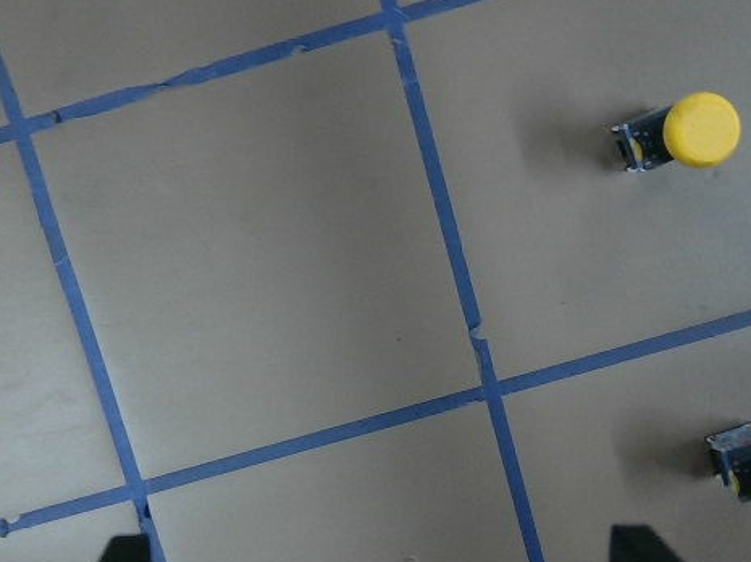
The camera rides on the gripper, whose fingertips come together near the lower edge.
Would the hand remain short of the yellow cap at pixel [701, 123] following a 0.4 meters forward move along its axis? no
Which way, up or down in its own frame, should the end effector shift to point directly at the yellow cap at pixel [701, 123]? up
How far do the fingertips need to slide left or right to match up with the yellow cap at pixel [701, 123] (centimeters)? right 18.2
